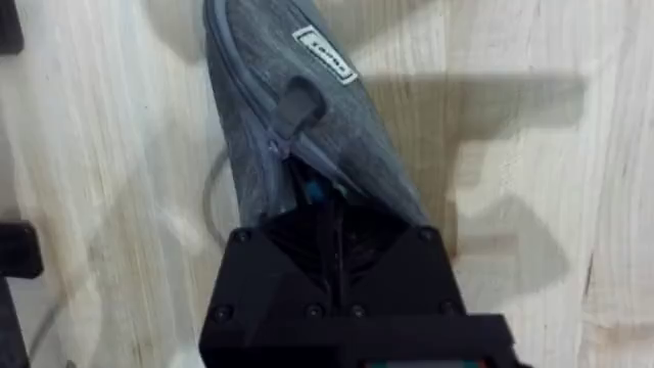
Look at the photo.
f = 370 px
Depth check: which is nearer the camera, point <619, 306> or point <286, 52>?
point <286, 52>

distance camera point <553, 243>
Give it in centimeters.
around 24.0 centimetres

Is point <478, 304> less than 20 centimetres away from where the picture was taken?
no

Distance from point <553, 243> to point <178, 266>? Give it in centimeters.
around 26.6 centimetres

